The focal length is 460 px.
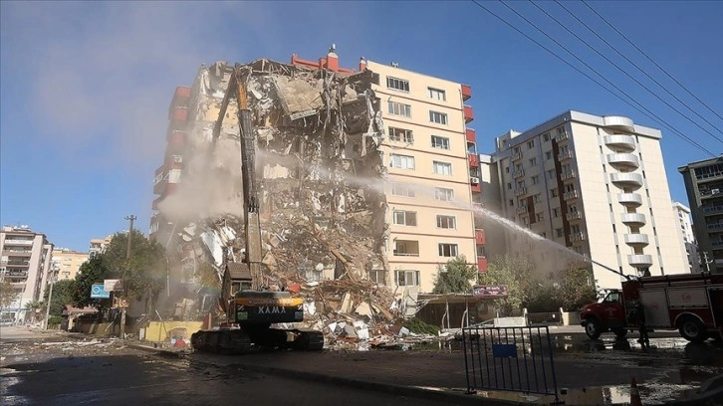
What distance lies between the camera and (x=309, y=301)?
2966 centimetres

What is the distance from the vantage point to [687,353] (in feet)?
47.0

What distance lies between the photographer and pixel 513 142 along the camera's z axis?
71.9 meters

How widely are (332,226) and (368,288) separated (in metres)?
8.13

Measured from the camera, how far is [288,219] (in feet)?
114

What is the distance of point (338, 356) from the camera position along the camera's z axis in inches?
619

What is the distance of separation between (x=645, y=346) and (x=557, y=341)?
4864mm

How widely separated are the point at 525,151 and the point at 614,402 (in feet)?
220

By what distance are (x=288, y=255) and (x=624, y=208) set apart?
50635 millimetres

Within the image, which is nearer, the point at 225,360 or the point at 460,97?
the point at 225,360

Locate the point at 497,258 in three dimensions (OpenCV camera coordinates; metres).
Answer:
(14.95, 6.08, 51.09)

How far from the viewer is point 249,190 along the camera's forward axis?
19141 mm

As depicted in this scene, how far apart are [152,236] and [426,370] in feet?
148

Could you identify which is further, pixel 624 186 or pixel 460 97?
pixel 624 186

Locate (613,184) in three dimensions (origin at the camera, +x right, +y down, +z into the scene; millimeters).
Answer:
(34364, -2508, 63219)

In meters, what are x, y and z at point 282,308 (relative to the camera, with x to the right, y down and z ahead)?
(-2.84, 3.80, 16.66)

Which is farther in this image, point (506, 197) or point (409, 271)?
point (506, 197)

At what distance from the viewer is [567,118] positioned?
208 ft

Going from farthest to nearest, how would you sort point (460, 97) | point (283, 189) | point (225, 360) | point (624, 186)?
point (624, 186), point (460, 97), point (283, 189), point (225, 360)

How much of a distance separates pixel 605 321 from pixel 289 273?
63.2 ft

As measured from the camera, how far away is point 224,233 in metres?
32.8

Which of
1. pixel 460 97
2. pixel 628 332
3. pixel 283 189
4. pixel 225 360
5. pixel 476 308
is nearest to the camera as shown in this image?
pixel 225 360

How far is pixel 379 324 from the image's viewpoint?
30219 millimetres
